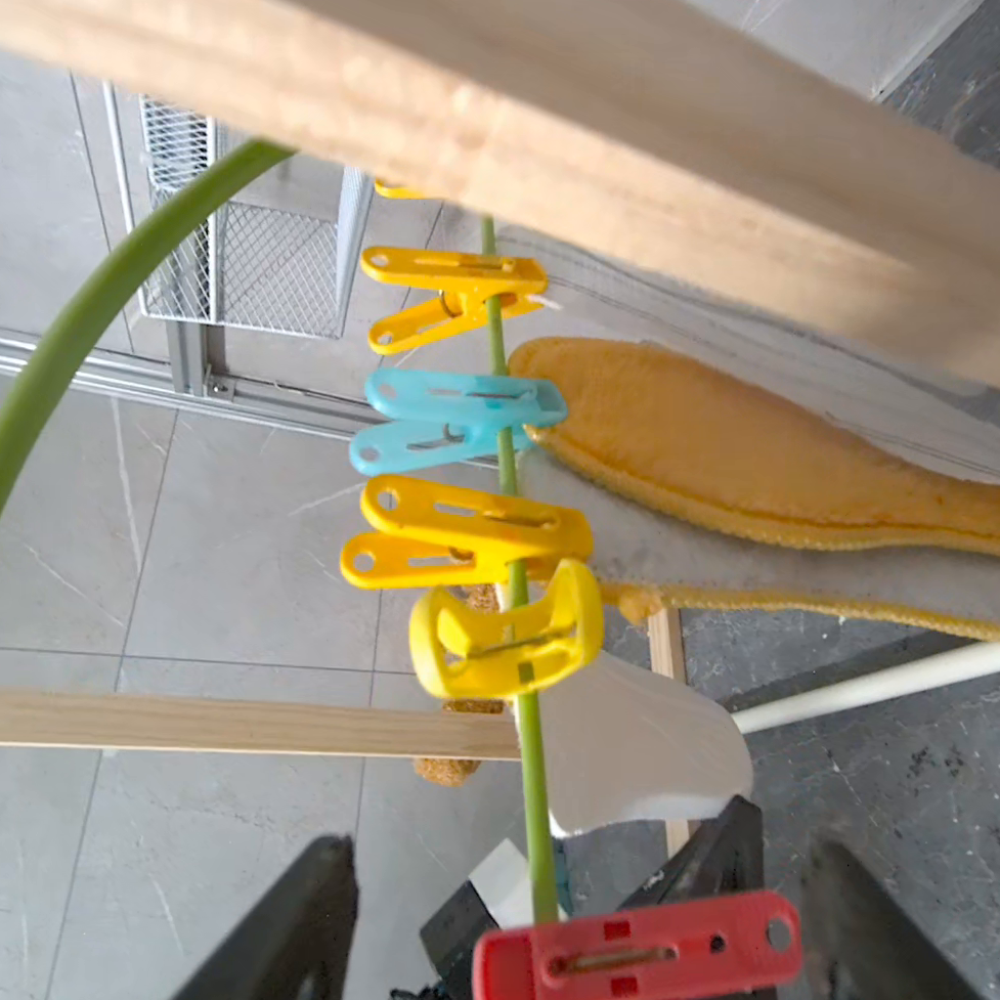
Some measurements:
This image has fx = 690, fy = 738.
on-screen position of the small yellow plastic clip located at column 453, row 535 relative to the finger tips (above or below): Above.
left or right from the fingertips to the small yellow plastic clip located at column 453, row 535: Left.
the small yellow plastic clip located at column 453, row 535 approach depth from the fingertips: 0.072 m.
